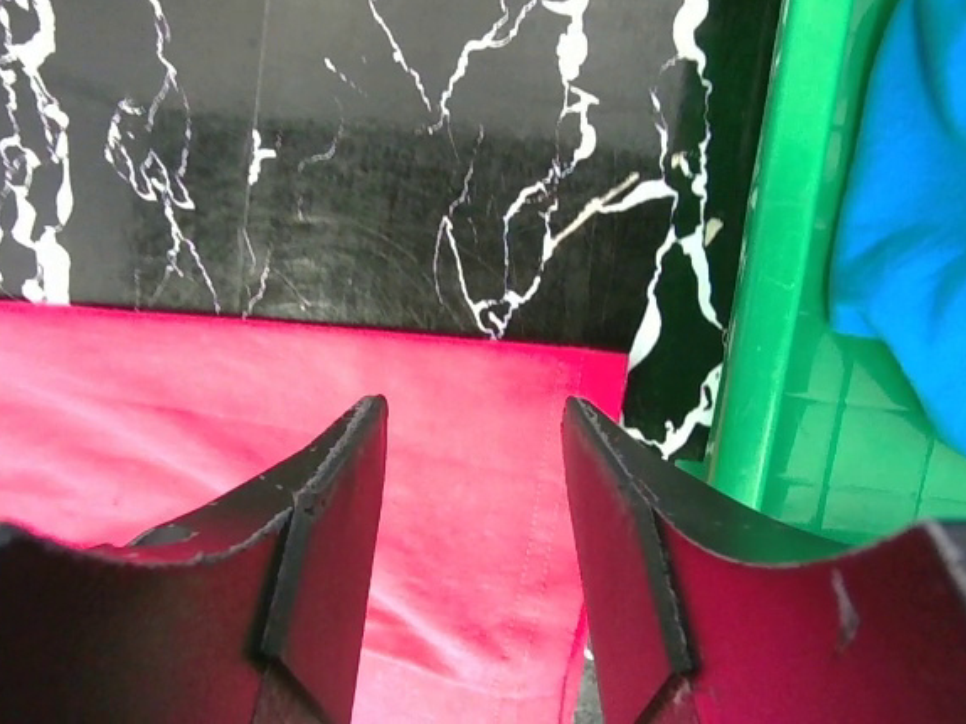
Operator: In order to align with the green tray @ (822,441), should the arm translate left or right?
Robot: right
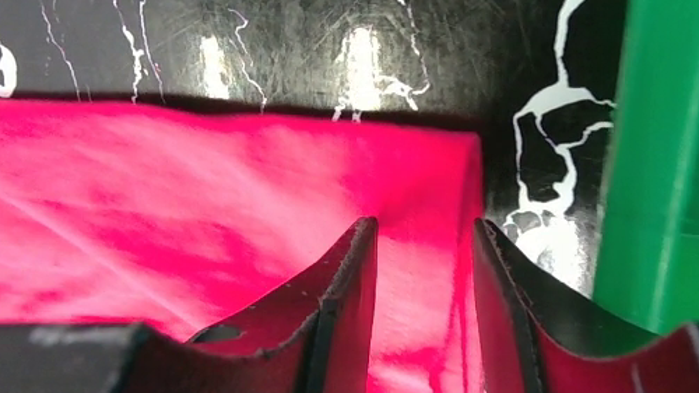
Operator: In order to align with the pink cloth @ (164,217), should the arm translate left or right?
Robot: left
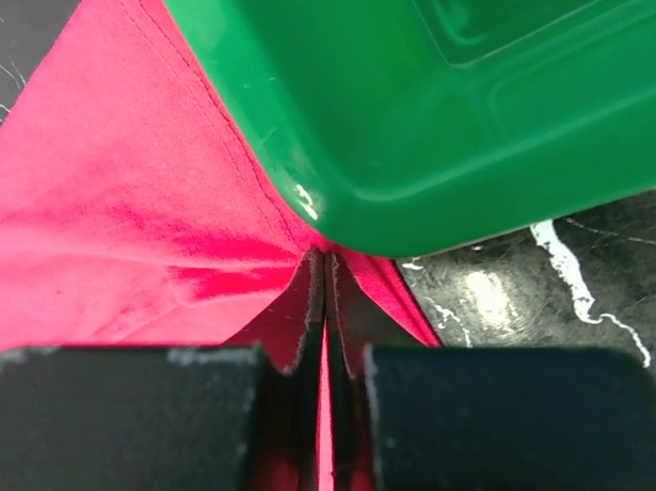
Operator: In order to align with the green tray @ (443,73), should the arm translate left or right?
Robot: right
